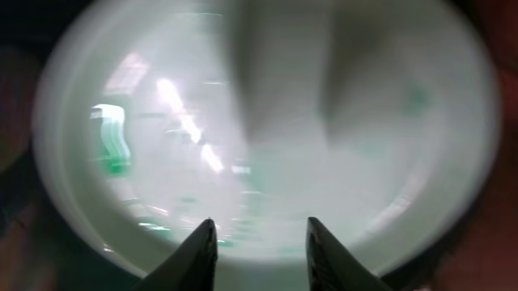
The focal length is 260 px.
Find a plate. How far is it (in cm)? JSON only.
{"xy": [260, 114], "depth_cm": 12.2}
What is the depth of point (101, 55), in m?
0.102
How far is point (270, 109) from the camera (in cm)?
12.1
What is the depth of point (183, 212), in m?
0.150
